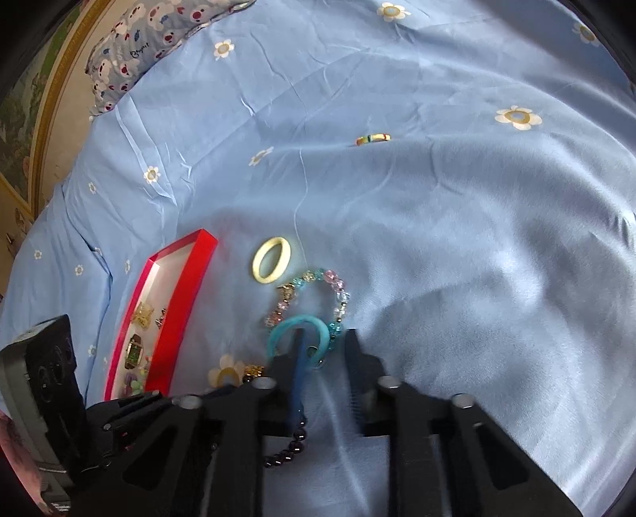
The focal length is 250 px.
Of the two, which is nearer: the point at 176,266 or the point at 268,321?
the point at 268,321

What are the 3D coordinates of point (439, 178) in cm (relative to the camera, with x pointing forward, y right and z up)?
(13.4, 7.3, 6.0)

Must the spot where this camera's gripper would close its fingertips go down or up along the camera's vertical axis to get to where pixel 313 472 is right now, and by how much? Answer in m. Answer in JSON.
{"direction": "down", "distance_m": 0.063}

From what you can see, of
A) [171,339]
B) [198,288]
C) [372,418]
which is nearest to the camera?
[372,418]

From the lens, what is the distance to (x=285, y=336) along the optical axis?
14.8cm

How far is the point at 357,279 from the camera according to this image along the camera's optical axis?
139 millimetres

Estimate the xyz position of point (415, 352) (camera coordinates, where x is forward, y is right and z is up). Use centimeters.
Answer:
(10.2, 4.2, -3.6)

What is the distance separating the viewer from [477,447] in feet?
0.14

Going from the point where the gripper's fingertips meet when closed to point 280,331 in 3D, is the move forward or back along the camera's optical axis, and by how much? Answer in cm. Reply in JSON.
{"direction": "forward", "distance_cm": 2.1}

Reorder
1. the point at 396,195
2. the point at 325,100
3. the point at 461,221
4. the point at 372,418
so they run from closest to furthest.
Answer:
the point at 372,418 < the point at 461,221 < the point at 396,195 < the point at 325,100

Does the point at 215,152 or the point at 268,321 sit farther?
the point at 215,152

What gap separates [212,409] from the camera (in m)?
0.07

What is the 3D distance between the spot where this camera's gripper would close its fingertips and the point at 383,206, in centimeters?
9.1

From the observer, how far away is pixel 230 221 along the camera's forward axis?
26.4 cm

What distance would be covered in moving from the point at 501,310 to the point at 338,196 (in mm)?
137

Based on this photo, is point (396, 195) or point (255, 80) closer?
point (396, 195)

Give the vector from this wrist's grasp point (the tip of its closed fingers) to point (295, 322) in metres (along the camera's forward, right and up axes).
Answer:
(0.017, -0.018, 0.006)

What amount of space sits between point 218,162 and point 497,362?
490mm

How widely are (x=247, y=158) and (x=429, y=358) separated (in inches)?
15.20

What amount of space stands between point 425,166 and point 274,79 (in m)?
0.35

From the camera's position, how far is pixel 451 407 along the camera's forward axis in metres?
0.06

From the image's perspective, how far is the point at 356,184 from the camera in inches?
6.99

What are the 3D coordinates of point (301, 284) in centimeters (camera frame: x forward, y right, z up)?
(16.4, -1.5, -0.8)

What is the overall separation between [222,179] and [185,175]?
15.0cm

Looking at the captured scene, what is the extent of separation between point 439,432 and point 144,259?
2.257ft

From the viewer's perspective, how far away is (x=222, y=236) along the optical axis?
27.4 centimetres

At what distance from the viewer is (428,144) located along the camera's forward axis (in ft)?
0.47
